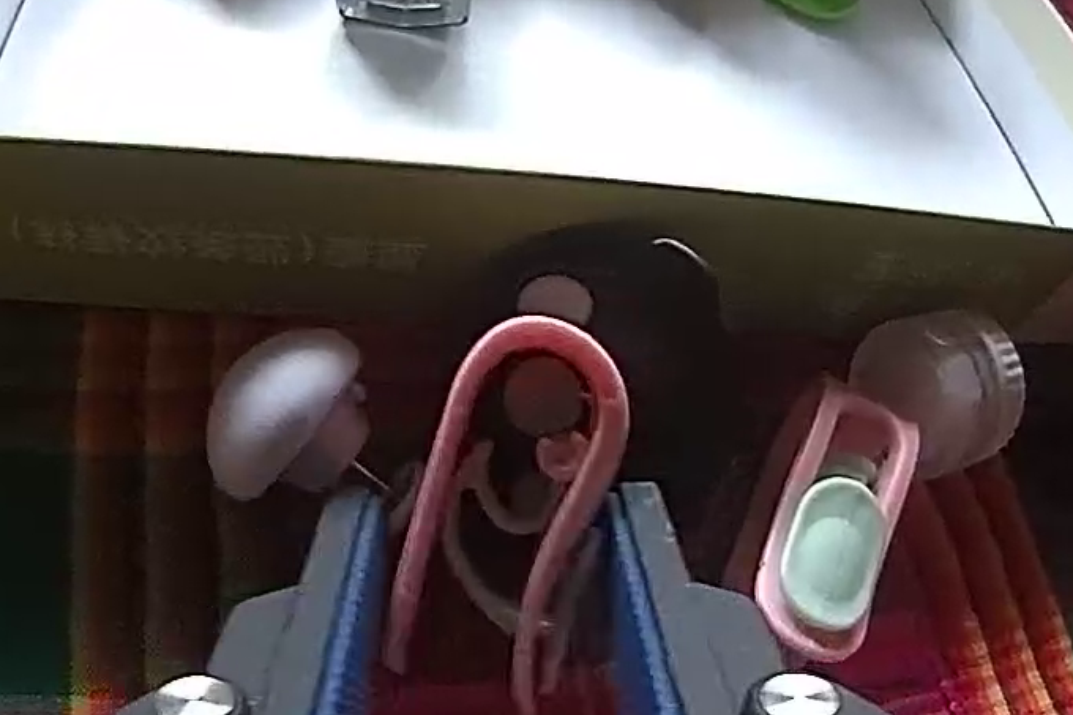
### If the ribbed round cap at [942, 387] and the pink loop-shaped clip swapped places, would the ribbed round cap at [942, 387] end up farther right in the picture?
No

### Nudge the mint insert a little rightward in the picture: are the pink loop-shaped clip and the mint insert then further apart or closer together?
Further apart

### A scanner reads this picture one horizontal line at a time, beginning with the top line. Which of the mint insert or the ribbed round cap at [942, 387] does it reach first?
The ribbed round cap

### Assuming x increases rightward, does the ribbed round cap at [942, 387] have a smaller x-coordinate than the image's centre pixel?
No

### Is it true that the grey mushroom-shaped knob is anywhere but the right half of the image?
Yes

